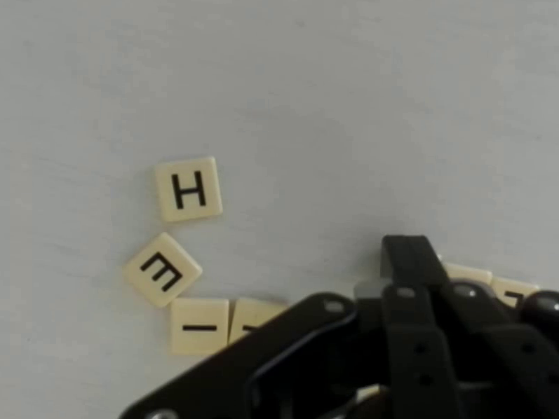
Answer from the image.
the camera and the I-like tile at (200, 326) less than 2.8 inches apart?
no
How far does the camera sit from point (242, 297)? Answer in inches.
around 6.9 inches
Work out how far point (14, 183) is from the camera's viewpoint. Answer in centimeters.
around 16.5 centimeters
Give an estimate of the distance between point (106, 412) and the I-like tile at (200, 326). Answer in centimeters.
around 4.5 centimeters
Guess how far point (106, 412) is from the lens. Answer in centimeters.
around 18.1 centimeters
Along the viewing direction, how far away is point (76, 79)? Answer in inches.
around 6.3 inches
